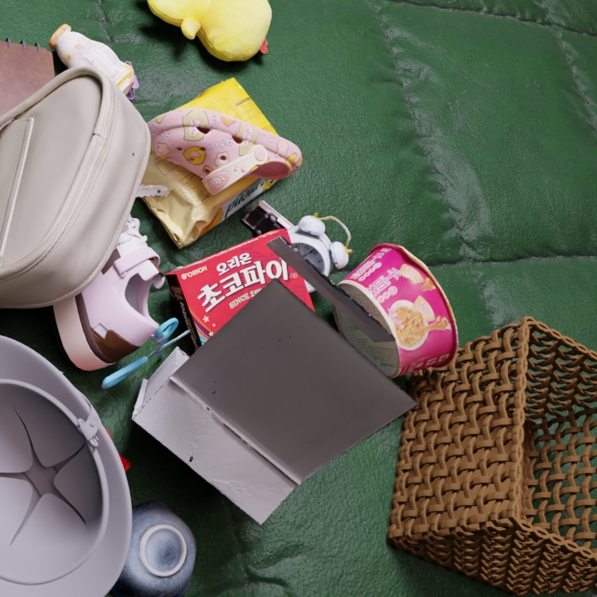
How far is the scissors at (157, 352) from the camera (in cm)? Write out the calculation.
Opposite edges: (102, 388), (178, 323)
True size parallel to the image plane: about 10.8 cm
Size in the image = sqrt((178 - 102)^2 + (388 - 323)^2) = 100 px
Focal length: about 760 px
Depth = focal length * true size / size in the image = 760 * 10.8 / 100 = 82.1 cm
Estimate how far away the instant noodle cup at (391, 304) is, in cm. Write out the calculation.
Opposite edges: (353, 269), (447, 363)
True size parallel to the image plane: about 17.0 cm
Size in the image = sqrt((447 - 353)^2 + (363 - 269)^2) = 133 px
Depth = focal length * true size / size in the image = 760 * 17.0 / 133 = 97.1 cm
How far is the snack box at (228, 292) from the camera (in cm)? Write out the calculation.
Opposite edges: (183, 319), (303, 278)
True size parallel to the image plane: about 15.1 cm
Size in the image = sqrt((303 - 183)^2 + (319 - 278)^2) = 127 px
Depth = focal length * true size / size in the image = 760 * 15.1 / 127 = 90.4 cm
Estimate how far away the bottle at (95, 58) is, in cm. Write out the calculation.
Opposite edges: (50, 38), (139, 85)
True size parallel to the image plane: about 12.6 cm
Size in the image = sqrt((139 - 50)^2 + (85 - 38)^2) = 101 px
Depth = focal length * true size / size in the image = 760 * 12.6 / 101 = 94.8 cm
